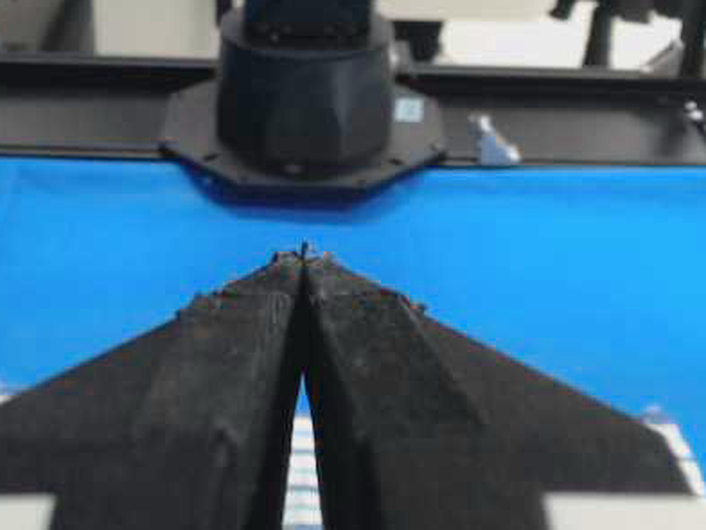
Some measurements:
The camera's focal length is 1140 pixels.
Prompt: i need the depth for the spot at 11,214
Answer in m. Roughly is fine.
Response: 0.74 m

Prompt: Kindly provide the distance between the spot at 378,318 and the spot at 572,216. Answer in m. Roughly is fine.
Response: 0.66 m

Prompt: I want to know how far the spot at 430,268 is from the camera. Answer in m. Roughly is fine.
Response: 0.70 m

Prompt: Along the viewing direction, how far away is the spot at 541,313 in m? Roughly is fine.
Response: 0.67 m

